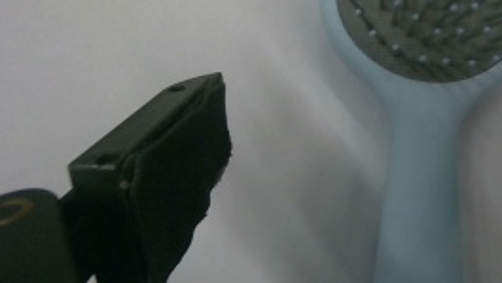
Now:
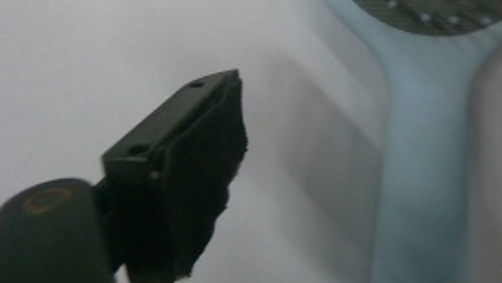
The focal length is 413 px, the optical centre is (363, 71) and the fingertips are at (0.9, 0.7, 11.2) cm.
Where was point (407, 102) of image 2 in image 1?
[406, 139]
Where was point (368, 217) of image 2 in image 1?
[366, 253]
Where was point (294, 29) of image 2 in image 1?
[306, 78]
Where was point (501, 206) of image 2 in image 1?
[491, 245]
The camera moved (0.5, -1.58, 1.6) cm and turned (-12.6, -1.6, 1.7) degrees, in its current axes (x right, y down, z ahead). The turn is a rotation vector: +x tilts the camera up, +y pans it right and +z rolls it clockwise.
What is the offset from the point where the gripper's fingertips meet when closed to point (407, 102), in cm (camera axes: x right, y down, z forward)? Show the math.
Match in image 1: (406, 139)
Lens distortion: small
Without the rotation = (406, 139) rotated by (12.6, 1.6, -1.7) degrees = (418, 46)
Disparity in y = 46 - 102 = -56 px
Pixels from centre = 46 - 71 = -25 px
Depth = (focal length × move down - pixels from centre × move ahead) / disparity = (413 × (-1.58) - (-25) × 1.6) / (-56) = (-652.54 - (-40)) / (-56) = -612.54 / (-56) = 10.9 cm
Right of the camera = (x - centre x) × depth / focal length = (407 - 363) × 10.9 / 413 = 1.2 cm
Down from the camera = (y - centre y) × depth / focal length = (102 - 71) × 10.9 / 413 = 0.8 cm
From the fingertips = (right, down, depth) - fingertips = (1.2, 0.8, 10.9) - (0.9, 0.7, 11.2) = (0.3, 0.1, -0.3) cm
Between the fingers? yes
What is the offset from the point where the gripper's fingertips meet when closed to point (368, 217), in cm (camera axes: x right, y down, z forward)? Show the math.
Match in image 1: (366, 253)
Lens distortion: small
Without the rotation = (366, 253) rotated by (12.6, 1.6, -1.7) degrees = (381, 152)
Disparity in y = 152 - 217 = -65 px
Pixels from centre = 152 - 71 = 81 px
Depth = (focal length × move down - pixels from centre × move ahead) / disparity = (413 × (-1.58) - 81 × 1.6) / (-65) = (-652.54 - 129.6) / (-65) = -782.14 / (-65) = 12.0 cm
Right of the camera = (x - centre x) × depth / focal length = (368 - 363) × 12.0 / 413 = 0.1 cm
Down from the camera = (y - centre y) × depth / focal length = (217 - 71) × 12.0 / 413 = 4.2 cm
From the fingertips = (right, down, depth) - fingertips = (0.1, 4.2, 12.0) - (0.9, 0.7, 11.2) = (-0.8, 3.5, 0.8) cm
Between the fingers? no
